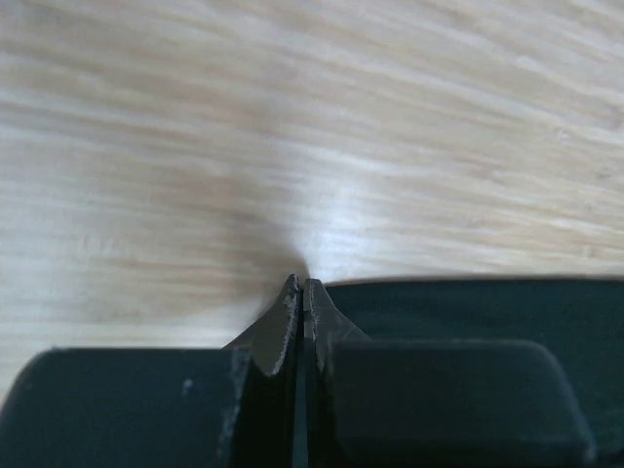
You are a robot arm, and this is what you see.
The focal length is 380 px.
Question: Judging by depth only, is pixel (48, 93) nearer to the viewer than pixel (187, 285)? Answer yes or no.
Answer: yes

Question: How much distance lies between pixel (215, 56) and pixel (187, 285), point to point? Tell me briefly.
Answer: The distance is about 79mm.

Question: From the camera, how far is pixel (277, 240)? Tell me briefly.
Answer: Pixel (277, 240) sits about 145mm away.

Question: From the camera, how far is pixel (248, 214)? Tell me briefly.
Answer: It's 138mm away.

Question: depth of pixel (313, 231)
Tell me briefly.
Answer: Depth: 148mm.

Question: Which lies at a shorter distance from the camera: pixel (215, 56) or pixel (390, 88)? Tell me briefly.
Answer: It's pixel (215, 56).

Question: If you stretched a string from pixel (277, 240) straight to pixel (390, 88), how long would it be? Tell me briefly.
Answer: About 69mm, straight-line.

